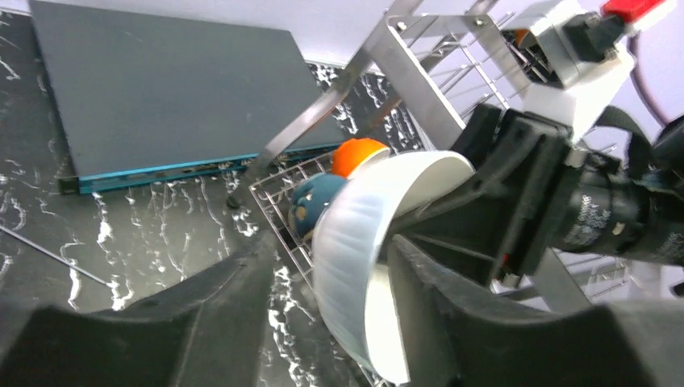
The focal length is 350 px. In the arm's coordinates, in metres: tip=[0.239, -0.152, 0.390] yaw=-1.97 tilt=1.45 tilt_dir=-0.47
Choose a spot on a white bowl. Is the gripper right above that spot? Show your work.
White bowl: at (411, 177)
Where the gripper would land: (330, 238)
Error right in the picture ≈ 0.022 m
Error up in the picture ≈ 0.021 m
Picture right, in the arm's axes = (cos(yaw), sin(yaw)) = (cos(-1.97), sin(-1.97)) = (-0.389, -0.921)
Picture up, in the arm's axes = (-sin(yaw), cos(yaw)) = (0.921, -0.389)
Move = error right · picture right + error up · picture up = 0.022 · (-0.389, -0.921) + 0.021 · (0.921, -0.389) = (0.011, -0.028) m
Target = tip + move = (0.239, -0.152) + (0.011, -0.028) = (0.250, -0.180) m
Distance to move = √(0.011² + (-0.028)²) = 0.030 m
Lined up (within 0.02 m)? 0.030 ≥ 0.02, so no
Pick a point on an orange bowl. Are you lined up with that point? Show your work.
Orange bowl: at (360, 152)
Where the gripper would land: (330, 238)
Error right in the picture ≈ 0.196 m
Error up in the picture ≈ 0.297 m
Picture right, in the arm's axes = (cos(yaw), sin(yaw)) = (cos(-1.97), sin(-1.97)) = (-0.389, -0.921)
Picture up, in the arm's axes = (-sin(yaw), cos(yaw)) = (0.921, -0.389)
Move = error right · picture right + error up · picture up = 0.196 · (-0.389, -0.921) + 0.297 · (0.921, -0.389) = (0.197, -0.296) m
Target = tip + move = (0.239, -0.152) + (0.197, -0.296) = (0.436, -0.448) m
Distance to move = √(0.197² + (-0.296)²) = 0.356 m
Lined up (within 0.02 m)? 0.356 ≥ 0.02, so no
